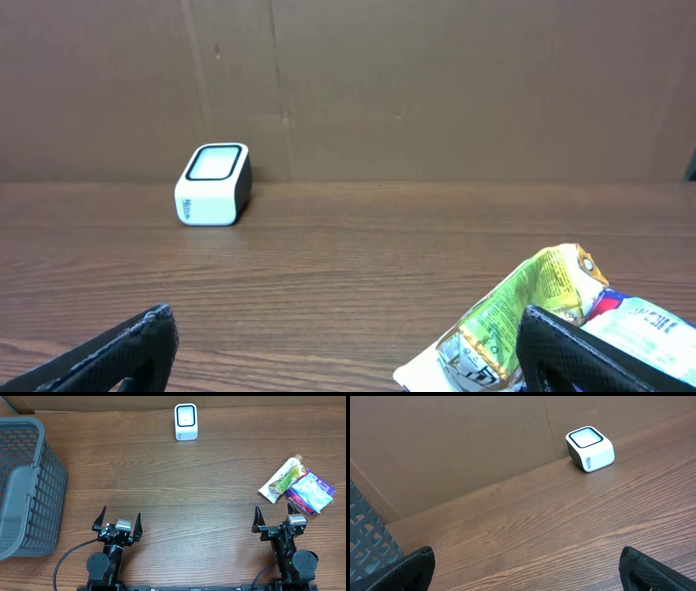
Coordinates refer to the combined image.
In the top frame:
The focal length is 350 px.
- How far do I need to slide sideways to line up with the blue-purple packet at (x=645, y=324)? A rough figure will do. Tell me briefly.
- My estimate is 19 cm to the right.
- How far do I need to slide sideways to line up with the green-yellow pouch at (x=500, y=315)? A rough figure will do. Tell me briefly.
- My estimate is 9 cm to the right.
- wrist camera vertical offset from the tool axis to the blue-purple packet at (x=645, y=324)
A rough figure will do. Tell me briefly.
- Move 10 cm down.
